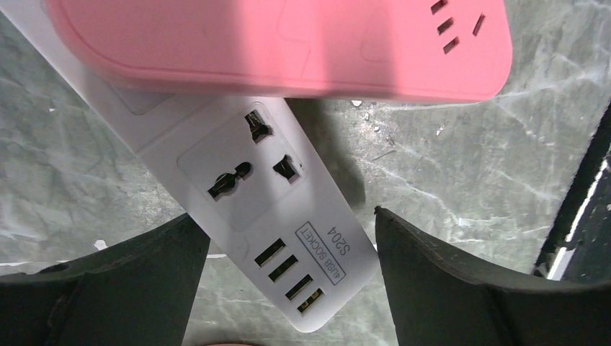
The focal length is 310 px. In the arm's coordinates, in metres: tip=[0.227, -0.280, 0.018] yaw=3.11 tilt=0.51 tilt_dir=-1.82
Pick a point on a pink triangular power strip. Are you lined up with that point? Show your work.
Pink triangular power strip: at (289, 51)
Spot straight below the gripper: (292, 211)
Error right in the picture ≈ -0.004 m
Error up in the picture ≈ 0.072 m
Picture right, in the arm's axes = (cos(yaw), sin(yaw)) = (cos(3.11), sin(3.11)) = (-1.000, 0.032)
Picture up, in the arm's axes = (-sin(yaw), cos(yaw)) = (-0.032, -1.000)
Move = error right * picture right + error up * picture up = -0.004 * (-1.000, 0.032) + 0.072 * (-0.032, -1.000) = (0.002, -0.072) m
Goal = tip + move = (0.227, -0.280) + (0.002, -0.072) = (0.229, -0.352) m
Length of the move = sqrt(0.002^2 + (-0.072)^2) = 0.072 m
Lined up (within 0.02 m)? 0.072 >= 0.02, so no
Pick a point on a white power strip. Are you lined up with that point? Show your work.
White power strip: at (266, 216)
Spot straight below the gripper: (292, 211)
Error right in the picture ≈ -0.012 m
Error up in the picture ≈ 0.018 m
Picture right, in the arm's axes = (cos(yaw), sin(yaw)) = (cos(3.11), sin(3.11)) = (-1.000, 0.032)
Picture up, in the arm's axes = (-sin(yaw), cos(yaw)) = (-0.032, -1.000)
Move = error right * picture right + error up * picture up = -0.012 * (-1.000, 0.032) + 0.018 * (-0.032, -1.000) = (0.011, -0.018) m
Goal = tip + move = (0.227, -0.280) + (0.011, -0.018) = (0.238, -0.298) m
Length of the move = sqrt(0.011^2 + (-0.018)^2) = 0.021 m
Lined up (within 0.02 m)? 0.021 >= 0.02, so no
